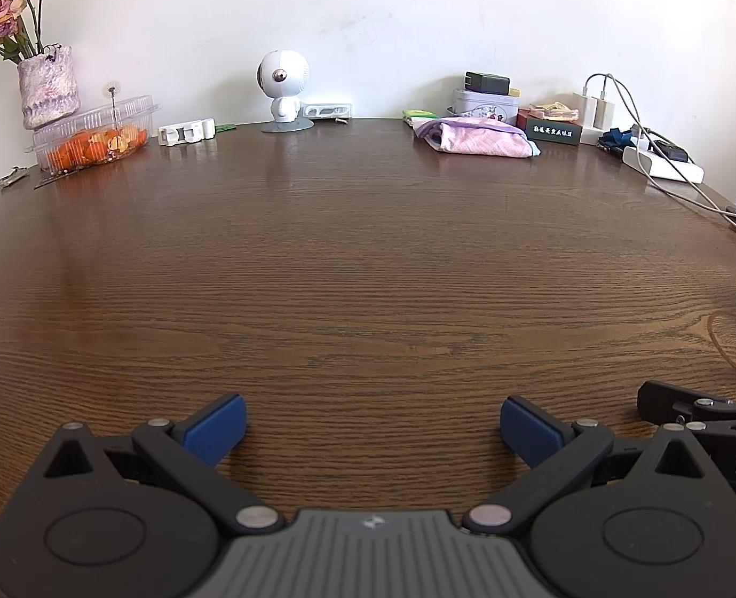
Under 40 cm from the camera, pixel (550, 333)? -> Yes.
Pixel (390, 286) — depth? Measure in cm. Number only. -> 22.7
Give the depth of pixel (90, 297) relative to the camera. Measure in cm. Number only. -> 22.1
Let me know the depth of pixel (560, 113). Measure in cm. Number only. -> 54.8
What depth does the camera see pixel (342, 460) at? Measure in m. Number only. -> 0.138
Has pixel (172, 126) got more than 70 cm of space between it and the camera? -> No.
